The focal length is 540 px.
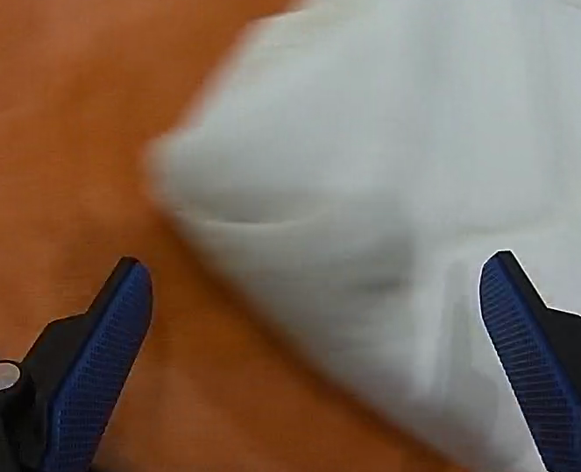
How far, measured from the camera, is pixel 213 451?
0.153 m

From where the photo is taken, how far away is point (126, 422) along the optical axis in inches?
5.66

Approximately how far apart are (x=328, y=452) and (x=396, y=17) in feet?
0.451

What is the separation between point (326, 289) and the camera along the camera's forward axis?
0.135m

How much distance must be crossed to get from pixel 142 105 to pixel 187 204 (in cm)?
5.2

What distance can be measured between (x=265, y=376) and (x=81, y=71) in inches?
4.44

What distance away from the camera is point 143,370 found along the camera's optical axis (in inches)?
5.85

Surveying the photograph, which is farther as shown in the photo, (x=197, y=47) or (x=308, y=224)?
(x=197, y=47)

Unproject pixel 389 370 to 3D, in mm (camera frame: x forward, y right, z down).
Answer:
(140, 25, 36)

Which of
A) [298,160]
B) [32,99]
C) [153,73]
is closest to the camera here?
[298,160]

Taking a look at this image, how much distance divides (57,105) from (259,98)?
0.231ft

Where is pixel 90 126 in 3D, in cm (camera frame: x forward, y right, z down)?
(15.9, -6.3, -3.2)

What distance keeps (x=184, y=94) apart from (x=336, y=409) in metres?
0.116

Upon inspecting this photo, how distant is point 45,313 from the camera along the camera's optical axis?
14.1cm

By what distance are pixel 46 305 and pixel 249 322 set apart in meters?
0.061

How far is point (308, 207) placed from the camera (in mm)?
129

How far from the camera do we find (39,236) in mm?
145

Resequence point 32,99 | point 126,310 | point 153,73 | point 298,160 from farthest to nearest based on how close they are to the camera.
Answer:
1. point 153,73
2. point 32,99
3. point 298,160
4. point 126,310

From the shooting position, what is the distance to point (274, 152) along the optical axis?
0.129 meters

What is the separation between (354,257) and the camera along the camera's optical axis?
13.2 cm

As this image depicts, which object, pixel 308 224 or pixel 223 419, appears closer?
pixel 308 224

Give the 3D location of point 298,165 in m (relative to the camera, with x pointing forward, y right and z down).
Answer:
(0.129, 0.002, -0.017)

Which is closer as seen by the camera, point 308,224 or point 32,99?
point 308,224
